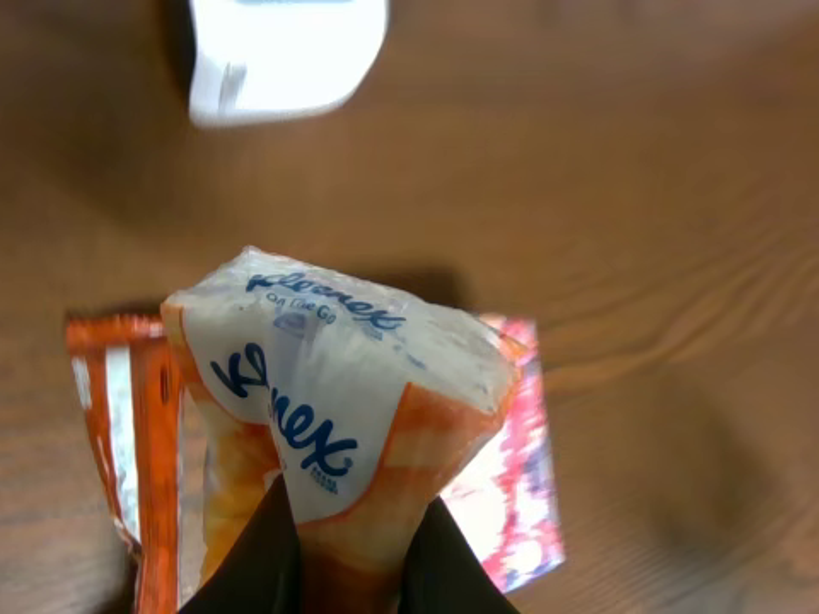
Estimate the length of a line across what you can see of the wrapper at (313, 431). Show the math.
True size: about 19.9 cm
Edge pixels: (98, 459), (542, 402)
Size in pixels = sqrt((542 - 98)^2 + (459 - 402)^2) = 448 px
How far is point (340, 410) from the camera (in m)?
0.071
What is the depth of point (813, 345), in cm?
49.0
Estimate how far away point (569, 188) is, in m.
0.372
